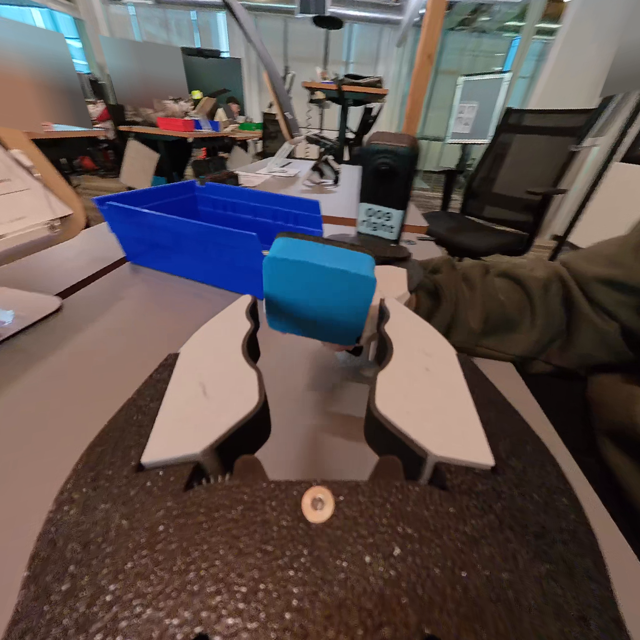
far object the spot at (584, 115) vs the spot at (361, 221)	The spot at (584, 115)
far object the spot at (487, 90) vs the spot at (5, 181)	The spot at (487, 90)
far object the spot at (31, 160) vs the spot at (279, 157)	The spot at (279, 157)
the spot at (585, 403) camera range	12 inches
the spot at (361, 221)–the spot at (584, 115) distance	67 inches
